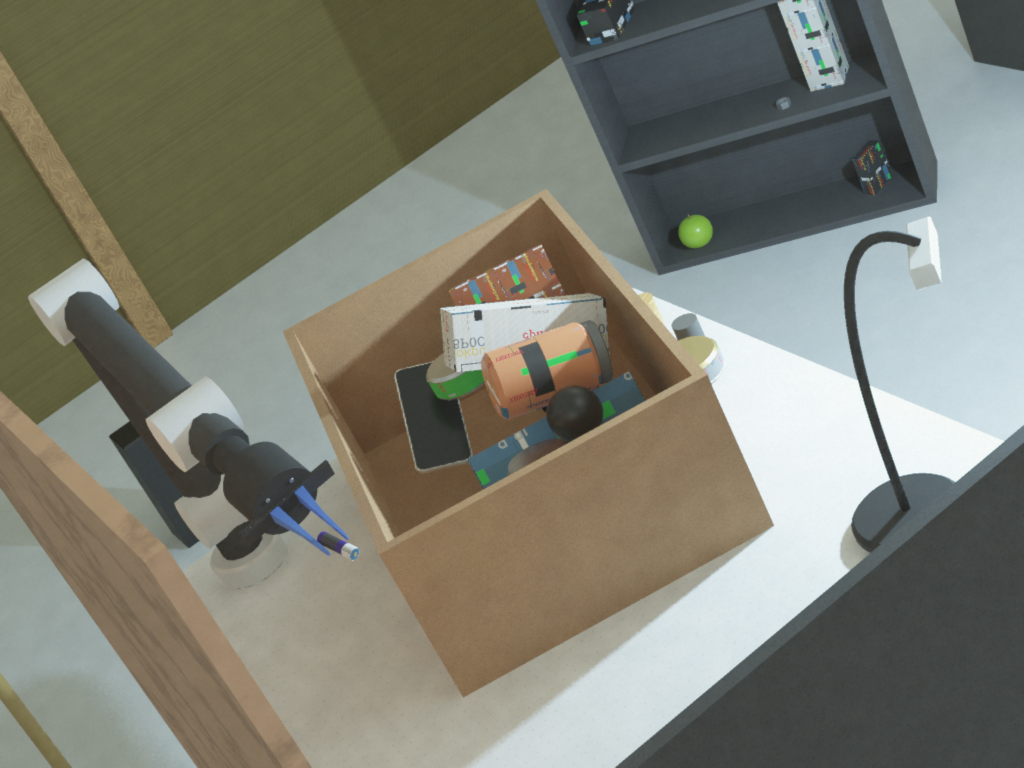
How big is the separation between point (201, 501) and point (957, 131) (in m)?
2.306

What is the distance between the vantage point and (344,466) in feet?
7.385

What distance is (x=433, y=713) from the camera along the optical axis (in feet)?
7.169

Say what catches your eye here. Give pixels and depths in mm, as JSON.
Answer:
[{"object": "ball", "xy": [574, 412], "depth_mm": 2231}, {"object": "phone", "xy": [431, 422], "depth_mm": 2493}]

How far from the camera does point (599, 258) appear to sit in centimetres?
239.9

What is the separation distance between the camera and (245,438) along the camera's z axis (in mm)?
2208

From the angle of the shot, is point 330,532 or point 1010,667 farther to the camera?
point 330,532

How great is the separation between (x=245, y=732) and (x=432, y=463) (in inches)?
31.60

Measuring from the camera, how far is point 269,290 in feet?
16.428

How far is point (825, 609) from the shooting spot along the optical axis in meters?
1.879

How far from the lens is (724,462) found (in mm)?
2149

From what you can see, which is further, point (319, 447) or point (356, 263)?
point (356, 263)

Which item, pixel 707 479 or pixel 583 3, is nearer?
pixel 707 479

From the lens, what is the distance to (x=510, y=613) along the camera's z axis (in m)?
2.155

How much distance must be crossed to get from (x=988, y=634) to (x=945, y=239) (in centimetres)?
200.7

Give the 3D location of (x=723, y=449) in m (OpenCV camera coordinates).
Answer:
(0.232, 0.072, 2.141)

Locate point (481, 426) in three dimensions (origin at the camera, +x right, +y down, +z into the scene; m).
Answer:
(-0.041, 0.057, 2.626)

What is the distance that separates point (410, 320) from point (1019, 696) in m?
0.972
